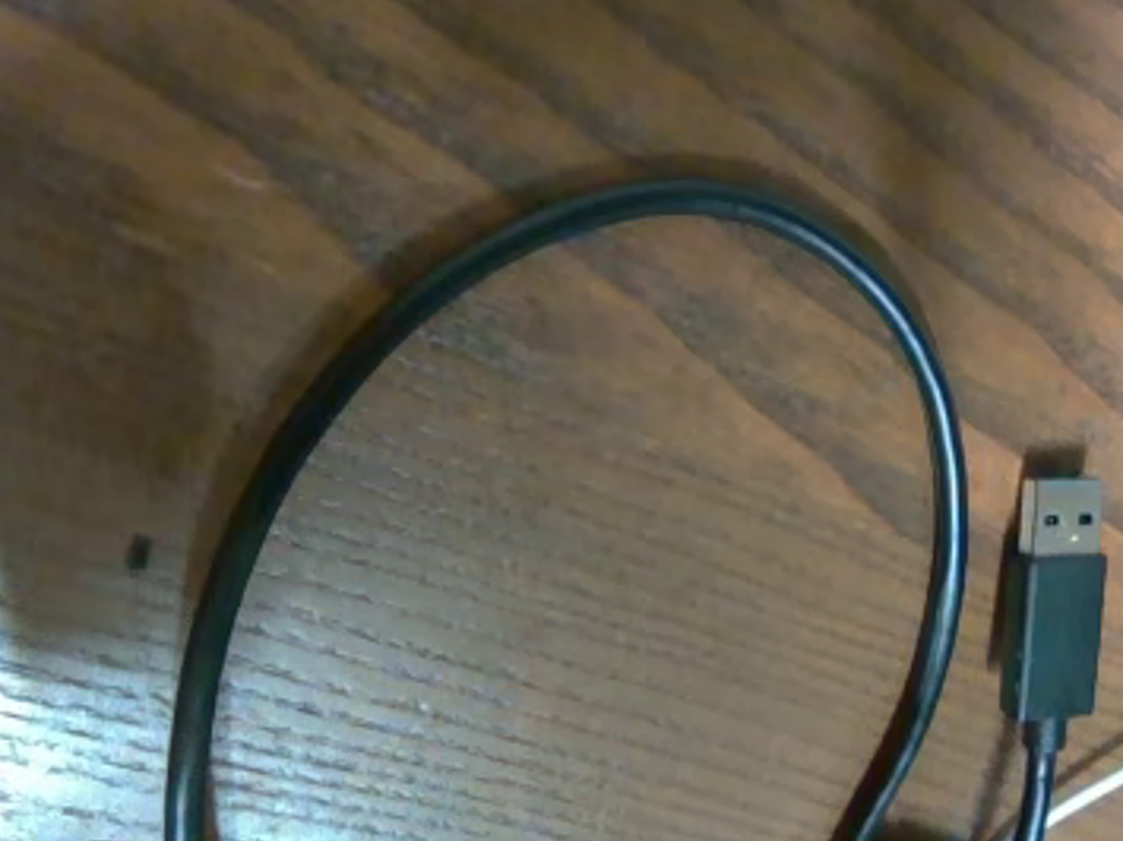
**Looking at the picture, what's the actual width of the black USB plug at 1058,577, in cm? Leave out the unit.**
1.6

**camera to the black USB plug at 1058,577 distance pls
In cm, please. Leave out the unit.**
16.5

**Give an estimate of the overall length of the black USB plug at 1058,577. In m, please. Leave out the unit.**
0.045

